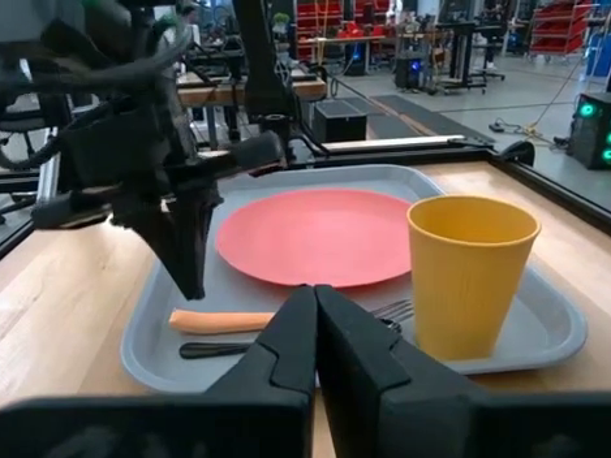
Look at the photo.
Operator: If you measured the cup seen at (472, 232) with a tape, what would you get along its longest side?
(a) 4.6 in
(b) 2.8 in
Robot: a
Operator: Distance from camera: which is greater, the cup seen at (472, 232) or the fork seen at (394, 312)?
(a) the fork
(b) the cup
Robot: a
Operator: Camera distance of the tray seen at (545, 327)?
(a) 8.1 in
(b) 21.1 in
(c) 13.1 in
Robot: c
